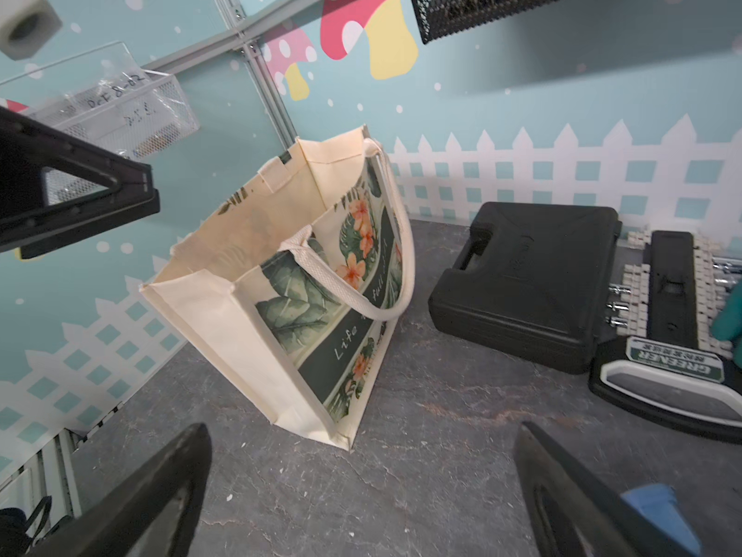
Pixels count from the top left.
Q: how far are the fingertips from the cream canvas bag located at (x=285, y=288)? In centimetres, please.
It's 20 centimetres.

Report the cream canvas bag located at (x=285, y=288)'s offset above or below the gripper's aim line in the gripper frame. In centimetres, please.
Move the gripper 5 centimetres down.

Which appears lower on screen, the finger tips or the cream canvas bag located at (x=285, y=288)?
The finger tips are lower in the image.

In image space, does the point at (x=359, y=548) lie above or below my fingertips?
In the frame, the point at (x=359, y=548) is below the fingertips.

